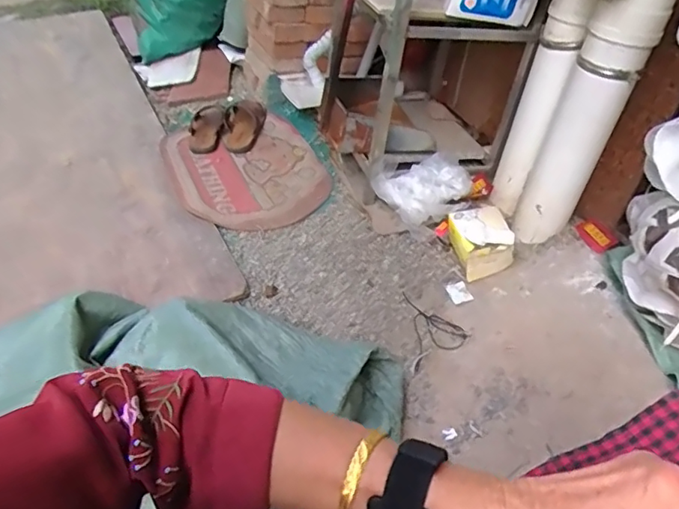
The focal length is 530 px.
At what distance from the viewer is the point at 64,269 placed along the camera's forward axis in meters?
1.088

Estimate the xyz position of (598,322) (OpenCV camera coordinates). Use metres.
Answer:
(0.477, 0.126, 0.978)

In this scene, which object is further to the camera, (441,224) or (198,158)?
(198,158)

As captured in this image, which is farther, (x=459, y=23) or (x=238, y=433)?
(x=459, y=23)

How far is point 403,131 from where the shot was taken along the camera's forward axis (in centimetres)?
123.0

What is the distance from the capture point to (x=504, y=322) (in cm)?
100.6

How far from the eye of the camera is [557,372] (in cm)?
91.9

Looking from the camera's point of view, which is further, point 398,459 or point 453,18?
point 453,18

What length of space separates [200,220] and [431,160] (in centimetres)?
54.9

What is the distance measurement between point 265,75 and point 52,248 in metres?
0.866

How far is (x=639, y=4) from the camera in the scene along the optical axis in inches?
33.31

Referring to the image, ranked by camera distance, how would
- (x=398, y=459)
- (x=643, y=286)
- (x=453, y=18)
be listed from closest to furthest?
1. (x=398, y=459)
2. (x=643, y=286)
3. (x=453, y=18)

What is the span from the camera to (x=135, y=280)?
1063 mm

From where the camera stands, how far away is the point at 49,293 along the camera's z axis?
41.24 inches

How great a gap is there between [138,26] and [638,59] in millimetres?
1747

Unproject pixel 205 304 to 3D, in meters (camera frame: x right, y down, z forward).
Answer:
(-0.229, 0.085, 0.908)

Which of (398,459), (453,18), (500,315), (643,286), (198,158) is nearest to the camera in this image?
(398,459)

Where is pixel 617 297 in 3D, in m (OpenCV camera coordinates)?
(0.531, 0.082, 1.012)

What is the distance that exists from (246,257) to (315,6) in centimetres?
85.5

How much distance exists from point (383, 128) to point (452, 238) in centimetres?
29.0

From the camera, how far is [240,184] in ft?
4.410

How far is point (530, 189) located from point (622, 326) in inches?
13.66

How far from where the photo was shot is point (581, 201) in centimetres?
114.1
